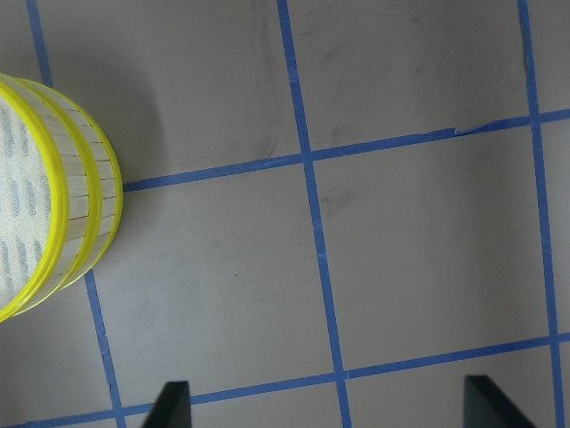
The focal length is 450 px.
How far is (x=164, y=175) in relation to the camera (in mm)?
459

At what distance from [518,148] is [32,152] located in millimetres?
454

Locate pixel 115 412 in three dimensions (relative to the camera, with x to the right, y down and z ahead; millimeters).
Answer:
(-185, 216, 488)

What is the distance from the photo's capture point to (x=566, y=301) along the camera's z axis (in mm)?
479

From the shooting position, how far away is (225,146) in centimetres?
45.7

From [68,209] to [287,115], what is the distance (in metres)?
0.223

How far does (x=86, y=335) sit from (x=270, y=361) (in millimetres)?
197

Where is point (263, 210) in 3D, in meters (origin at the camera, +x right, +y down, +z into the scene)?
(-0.022, -0.003, 0.465)

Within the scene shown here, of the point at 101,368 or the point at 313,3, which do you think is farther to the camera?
the point at 101,368

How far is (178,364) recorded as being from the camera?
0.482 m

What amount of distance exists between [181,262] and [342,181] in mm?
187

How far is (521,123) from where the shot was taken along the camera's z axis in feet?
1.500

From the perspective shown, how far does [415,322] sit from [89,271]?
348 mm

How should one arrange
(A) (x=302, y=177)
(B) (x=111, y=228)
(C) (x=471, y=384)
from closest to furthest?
(C) (x=471, y=384)
(B) (x=111, y=228)
(A) (x=302, y=177)

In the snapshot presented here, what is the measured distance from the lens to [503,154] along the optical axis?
0.461 metres

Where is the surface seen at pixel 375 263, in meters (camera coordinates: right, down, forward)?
(0.095, 0.052, 0.472)

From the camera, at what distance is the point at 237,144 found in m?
0.457

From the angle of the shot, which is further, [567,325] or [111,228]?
[567,325]

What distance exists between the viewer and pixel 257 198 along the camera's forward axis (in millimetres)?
463

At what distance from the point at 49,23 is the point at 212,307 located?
325 millimetres

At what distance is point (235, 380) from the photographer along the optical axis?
48.5 centimetres

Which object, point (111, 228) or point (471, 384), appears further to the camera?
point (111, 228)

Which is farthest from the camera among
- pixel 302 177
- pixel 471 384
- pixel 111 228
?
pixel 302 177
